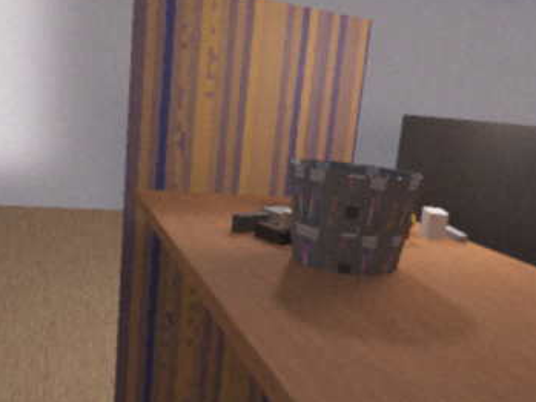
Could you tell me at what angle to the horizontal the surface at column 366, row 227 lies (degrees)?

83

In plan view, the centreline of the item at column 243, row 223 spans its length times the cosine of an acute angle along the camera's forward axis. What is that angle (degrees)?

41

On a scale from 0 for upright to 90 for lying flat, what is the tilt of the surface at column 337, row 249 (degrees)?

7

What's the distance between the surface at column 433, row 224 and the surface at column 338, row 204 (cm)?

47.8

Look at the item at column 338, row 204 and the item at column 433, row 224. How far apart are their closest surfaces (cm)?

25.7

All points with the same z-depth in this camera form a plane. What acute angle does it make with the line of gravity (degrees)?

9

